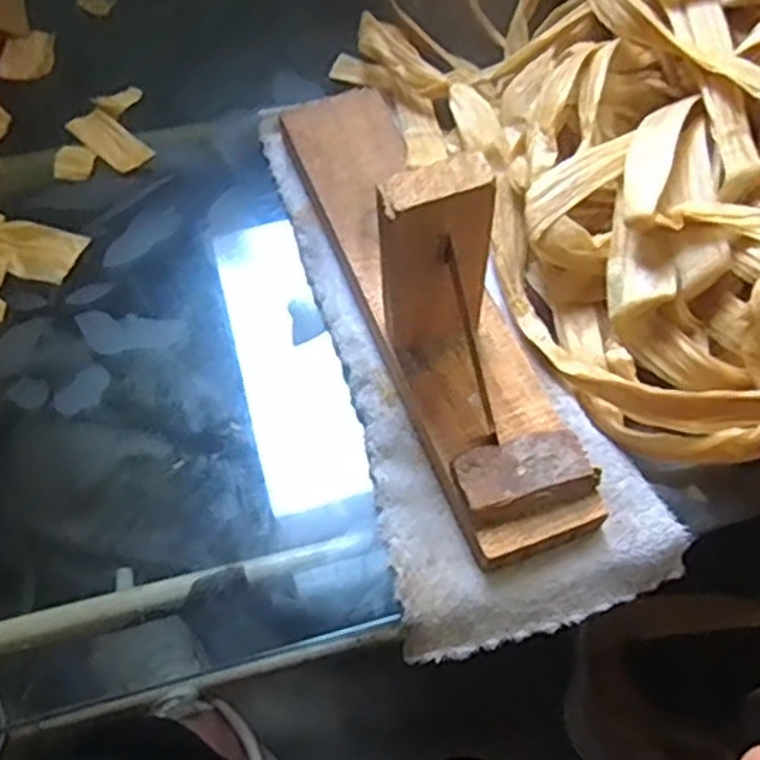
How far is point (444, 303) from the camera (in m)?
0.335
